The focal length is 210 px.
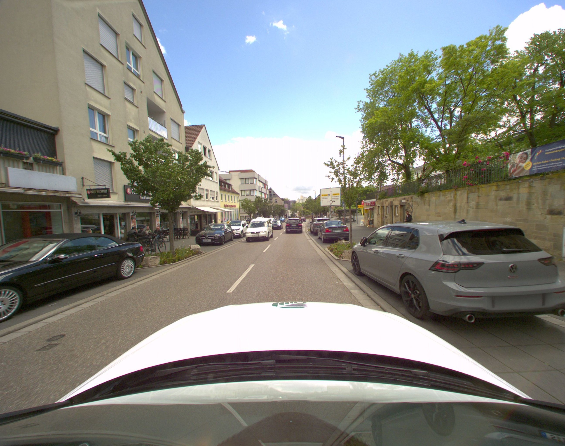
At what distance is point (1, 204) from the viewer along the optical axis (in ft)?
25.5

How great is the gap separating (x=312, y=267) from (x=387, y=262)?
125 inches

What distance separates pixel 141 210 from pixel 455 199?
63.1 feet

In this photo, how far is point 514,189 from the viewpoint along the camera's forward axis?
7.45 metres

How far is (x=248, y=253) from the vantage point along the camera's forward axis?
10323 mm

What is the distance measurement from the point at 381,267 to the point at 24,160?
13.2 meters

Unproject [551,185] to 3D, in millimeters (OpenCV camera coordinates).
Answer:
(7885, -1069, 6287)

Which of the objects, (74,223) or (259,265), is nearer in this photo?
(259,265)

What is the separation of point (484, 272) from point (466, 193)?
31.1 ft

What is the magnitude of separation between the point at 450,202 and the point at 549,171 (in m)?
4.56

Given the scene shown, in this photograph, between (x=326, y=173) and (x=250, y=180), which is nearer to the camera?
(x=326, y=173)

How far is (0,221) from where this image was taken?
7773mm

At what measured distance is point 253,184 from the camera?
6536 cm

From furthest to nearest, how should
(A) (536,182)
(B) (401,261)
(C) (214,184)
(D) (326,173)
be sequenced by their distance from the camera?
(C) (214,184), (D) (326,173), (A) (536,182), (B) (401,261)

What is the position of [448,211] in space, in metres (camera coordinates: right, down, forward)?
(8.59, -0.54, 11.19)

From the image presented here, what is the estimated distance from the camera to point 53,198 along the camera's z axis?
9.52m

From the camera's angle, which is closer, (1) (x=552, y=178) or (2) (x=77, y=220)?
(1) (x=552, y=178)

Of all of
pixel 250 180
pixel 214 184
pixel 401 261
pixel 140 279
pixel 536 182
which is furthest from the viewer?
pixel 250 180

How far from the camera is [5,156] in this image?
25.6 feet

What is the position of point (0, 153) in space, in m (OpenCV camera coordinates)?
(-10.32, -2.44, 7.63)

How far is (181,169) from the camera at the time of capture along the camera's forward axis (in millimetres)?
9464

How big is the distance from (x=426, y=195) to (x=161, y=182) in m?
15.2

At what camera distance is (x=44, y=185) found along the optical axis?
880cm
